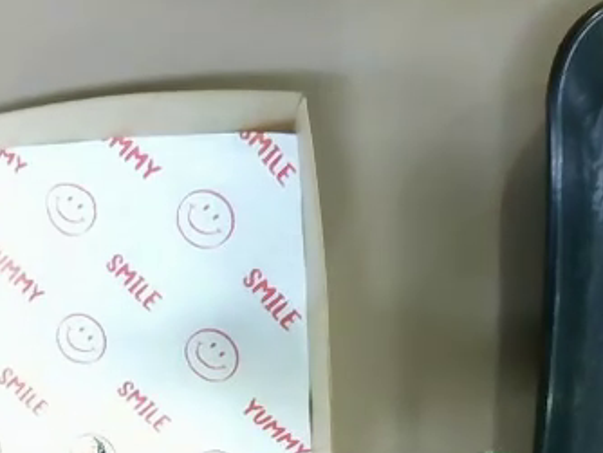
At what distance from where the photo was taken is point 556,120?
0.14m

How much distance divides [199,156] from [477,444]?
4.84 inches

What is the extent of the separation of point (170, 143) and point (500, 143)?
9.3 centimetres

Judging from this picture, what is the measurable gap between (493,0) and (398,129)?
0.148ft

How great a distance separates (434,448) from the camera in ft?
0.64

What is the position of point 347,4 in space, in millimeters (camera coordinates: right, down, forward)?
(13, -62, 175)

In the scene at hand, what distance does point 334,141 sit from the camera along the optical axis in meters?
0.18

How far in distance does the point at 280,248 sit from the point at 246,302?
20 millimetres

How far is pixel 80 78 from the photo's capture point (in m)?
0.19

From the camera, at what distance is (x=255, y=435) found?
19.9 cm

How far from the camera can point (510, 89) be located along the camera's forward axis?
173 mm

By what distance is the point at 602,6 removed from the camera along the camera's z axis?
5.48 inches

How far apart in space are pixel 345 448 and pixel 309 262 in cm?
6.4

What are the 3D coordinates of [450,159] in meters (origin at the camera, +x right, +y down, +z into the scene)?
(0.041, -0.019, 0.179)

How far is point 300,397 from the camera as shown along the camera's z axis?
194 mm

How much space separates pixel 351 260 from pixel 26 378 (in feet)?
0.39

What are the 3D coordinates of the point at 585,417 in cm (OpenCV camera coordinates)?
(8.8, 5.7, 18.2)

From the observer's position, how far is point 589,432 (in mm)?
183
